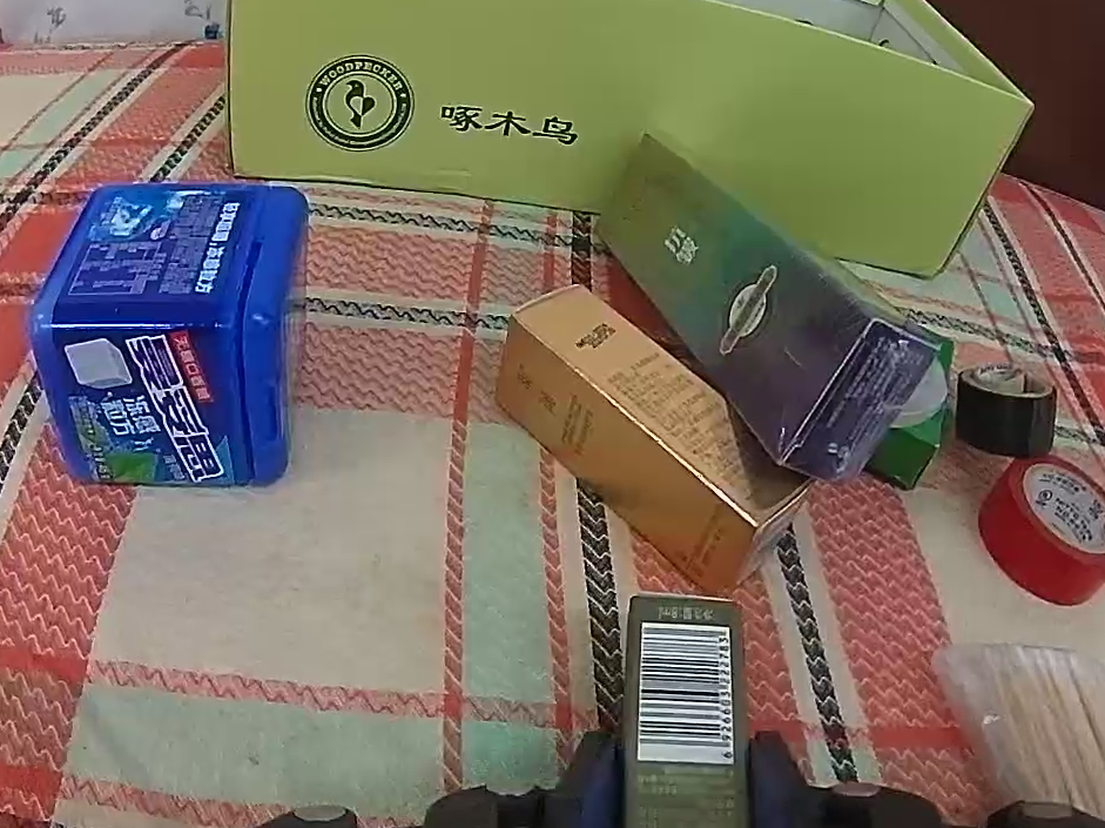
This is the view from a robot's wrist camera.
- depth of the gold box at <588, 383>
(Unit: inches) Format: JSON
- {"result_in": 7.9}
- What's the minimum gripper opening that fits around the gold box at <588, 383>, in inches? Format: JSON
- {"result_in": 1.5}
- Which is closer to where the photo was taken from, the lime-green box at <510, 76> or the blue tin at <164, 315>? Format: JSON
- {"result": "blue tin"}
